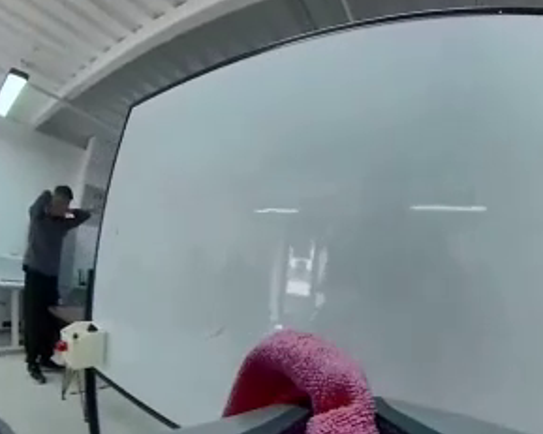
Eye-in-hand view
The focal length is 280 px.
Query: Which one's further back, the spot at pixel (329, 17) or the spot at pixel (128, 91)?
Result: spot at pixel (128, 91)
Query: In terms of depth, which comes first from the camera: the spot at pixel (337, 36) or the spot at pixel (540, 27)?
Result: spot at pixel (540, 27)
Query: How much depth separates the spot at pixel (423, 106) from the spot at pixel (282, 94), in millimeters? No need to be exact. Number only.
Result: 181
